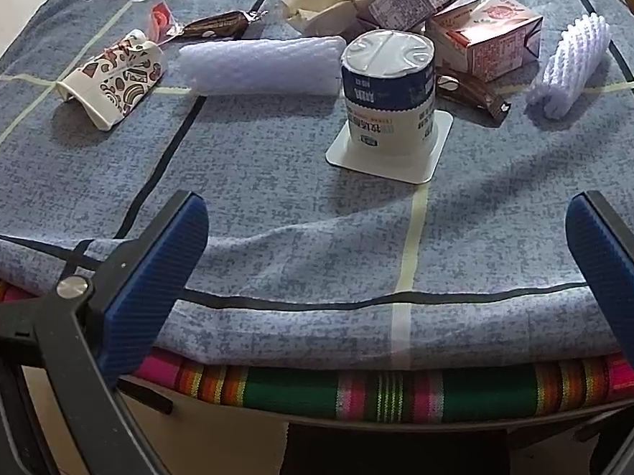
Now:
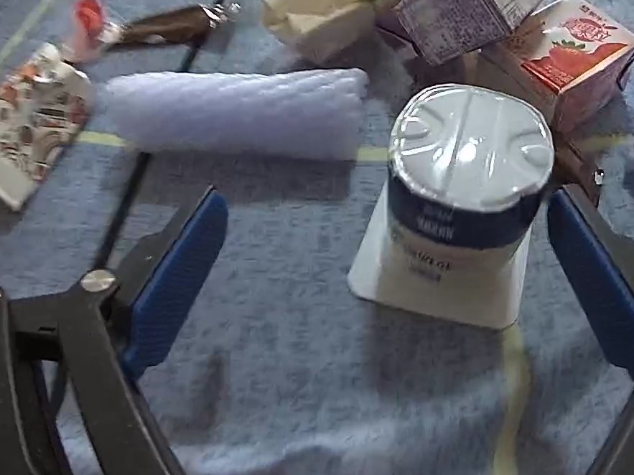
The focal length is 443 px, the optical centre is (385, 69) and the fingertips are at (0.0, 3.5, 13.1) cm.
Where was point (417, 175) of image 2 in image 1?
[352, 65]
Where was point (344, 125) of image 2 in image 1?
[329, 69]
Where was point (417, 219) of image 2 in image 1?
[354, 91]
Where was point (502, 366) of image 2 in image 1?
[412, 195]
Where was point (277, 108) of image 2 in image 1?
[287, 58]
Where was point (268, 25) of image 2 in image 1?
[286, 19]
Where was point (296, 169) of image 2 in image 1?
[299, 100]
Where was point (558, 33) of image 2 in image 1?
[479, 15]
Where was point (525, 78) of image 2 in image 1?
[448, 40]
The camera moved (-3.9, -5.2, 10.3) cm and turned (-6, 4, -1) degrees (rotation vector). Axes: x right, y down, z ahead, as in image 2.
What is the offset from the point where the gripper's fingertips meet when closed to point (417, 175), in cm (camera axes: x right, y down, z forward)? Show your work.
In image 1: (352, 65)
Lens distortion: small
Corrected for the turn = (352, 65) rotated by (6, -4, 1) degrees = (321, 17)
Parallax in y = 17 - 175 = -158 px
Pixels from centre = 17 - 69 = -52 px
Depth = (focal length · move down - pixels from centre · move ahead) / parallax = (443 · (-5.2) - (-52) · 10.3) / (-158) = (-2303.6 - (-535.6)) / (-158) = -1768 / (-158) = 11.2 cm
Right of the camera = (x - centre x) · depth / focal length = (417 - 385) · 11.2 / 443 = 0.8 cm
Down from the camera = (y - centre y) · depth / focal length = (175 - 69) · 11.2 / 443 = 2.7 cm
From the fingertips = (right, down, depth) - fingertips = (0.8, 2.7, 11.2) - (0.0, 3.5, 13.1) = (0.8, -0.8, -1.9) cm
If I closed now, would that point be between the fingertips? maybe
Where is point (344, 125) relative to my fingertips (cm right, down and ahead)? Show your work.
In image 1: (329, 69)
Lens distortion: small
Corrected for the turn = (329, 69) rotated by (6, -4, 1) degrees = (297, 21)
Parallax in y = 21 - 125 = -104 px
Pixels from centre = 21 - 69 = -48 px
Depth = (focal length · move down - pixels from centre · move ahead) / parallax = (443 · (-5.2) - (-48) · 10.3) / (-104) = (-2303.6 - (-494.4)) / (-104) = -1809.2 / (-104) = 17.4 cm
Right of the camera = (x - centre x) · depth / focal length = (344 - 385) · 17.4 / 443 = -1.6 cm
Down from the camera = (y - centre y) · depth / focal length = (125 - 69) · 17.4 / 443 = 2.2 cm
From the fingertips = (right, down, depth) - fingertips = (-1.6, 2.2, 17.4) - (0.0, 3.5, 13.1) = (-1.6, -1.3, 4.3) cm
If I closed now, would that point be between the fingertips? no
